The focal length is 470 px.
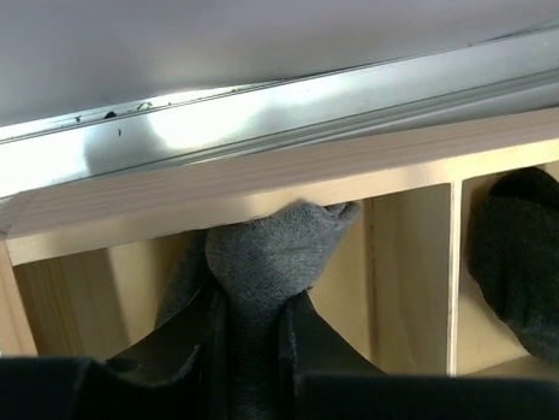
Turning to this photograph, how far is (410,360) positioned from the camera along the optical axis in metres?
0.170

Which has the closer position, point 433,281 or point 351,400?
point 351,400

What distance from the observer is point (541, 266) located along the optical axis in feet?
0.510

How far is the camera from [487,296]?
0.594 ft

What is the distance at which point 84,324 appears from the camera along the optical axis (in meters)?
0.153

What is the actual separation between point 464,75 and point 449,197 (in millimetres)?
112

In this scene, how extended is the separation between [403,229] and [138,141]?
9.1 cm

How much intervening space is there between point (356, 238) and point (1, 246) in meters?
0.116

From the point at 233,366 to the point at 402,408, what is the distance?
0.090 metres

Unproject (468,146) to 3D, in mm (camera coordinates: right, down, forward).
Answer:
(54, -18, 135)

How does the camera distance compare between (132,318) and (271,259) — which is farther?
(132,318)

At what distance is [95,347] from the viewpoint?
156 mm

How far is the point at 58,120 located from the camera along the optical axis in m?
0.136

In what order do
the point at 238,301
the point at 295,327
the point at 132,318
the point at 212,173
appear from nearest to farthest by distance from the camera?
the point at 295,327 < the point at 238,301 < the point at 212,173 < the point at 132,318

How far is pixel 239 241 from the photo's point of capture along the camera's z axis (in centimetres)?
11.7

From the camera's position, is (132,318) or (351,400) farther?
(132,318)

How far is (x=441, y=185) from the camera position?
0.135m

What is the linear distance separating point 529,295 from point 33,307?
15.7 centimetres

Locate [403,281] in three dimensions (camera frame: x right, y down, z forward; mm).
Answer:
(44, 25, 165)

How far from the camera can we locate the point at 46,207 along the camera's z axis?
11.7cm

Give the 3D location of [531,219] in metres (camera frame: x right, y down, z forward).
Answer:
(0.082, 0.003, 0.152)

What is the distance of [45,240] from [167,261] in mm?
61

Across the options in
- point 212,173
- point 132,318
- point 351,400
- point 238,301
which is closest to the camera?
point 351,400
